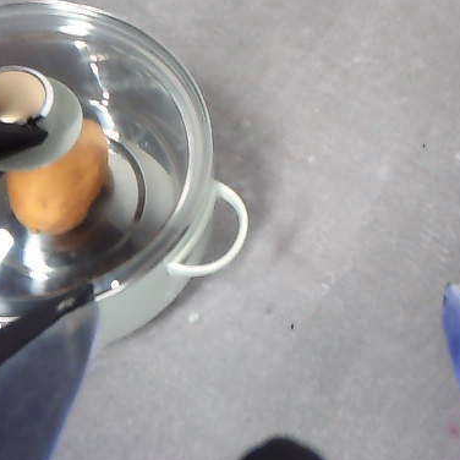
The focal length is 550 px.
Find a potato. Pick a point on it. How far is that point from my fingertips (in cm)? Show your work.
Where the fingertips would meet: pixel (272, 296), depth ≈ 13.4 cm
Potato: pixel (51, 197), depth ≈ 39.6 cm
Ahead = object depth − fingertip depth = 39.6 − 13.4 = 26.2 cm
Right of the fingertips ≈ -15.8 cm
Down from the fingertips ≈ -2.1 cm
Straight-line distance = √(ahead² + right² + down²) = √(26.2² + (-15.8)² + (-2.1)²) = 30.7 cm
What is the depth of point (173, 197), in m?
0.437
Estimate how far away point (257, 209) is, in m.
0.520
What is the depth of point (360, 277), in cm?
50.7
